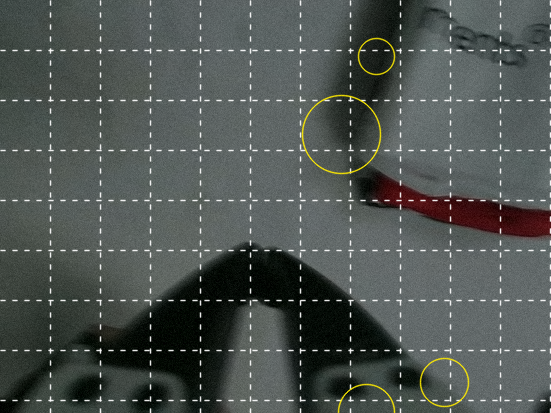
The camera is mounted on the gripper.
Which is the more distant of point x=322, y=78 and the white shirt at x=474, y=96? point x=322, y=78
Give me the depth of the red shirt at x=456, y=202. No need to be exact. 24 centimetres
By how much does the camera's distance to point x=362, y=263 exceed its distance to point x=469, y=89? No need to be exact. 5 centimetres
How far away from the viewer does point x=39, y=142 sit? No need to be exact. 22 centimetres
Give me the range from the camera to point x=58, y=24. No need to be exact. 22 centimetres
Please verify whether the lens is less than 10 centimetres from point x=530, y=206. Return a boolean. false
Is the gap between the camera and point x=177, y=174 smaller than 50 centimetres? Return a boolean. true
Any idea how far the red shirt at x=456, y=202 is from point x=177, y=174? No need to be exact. 17 centimetres
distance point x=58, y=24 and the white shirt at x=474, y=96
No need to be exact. 24 centimetres
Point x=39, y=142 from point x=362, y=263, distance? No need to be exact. 21 centimetres
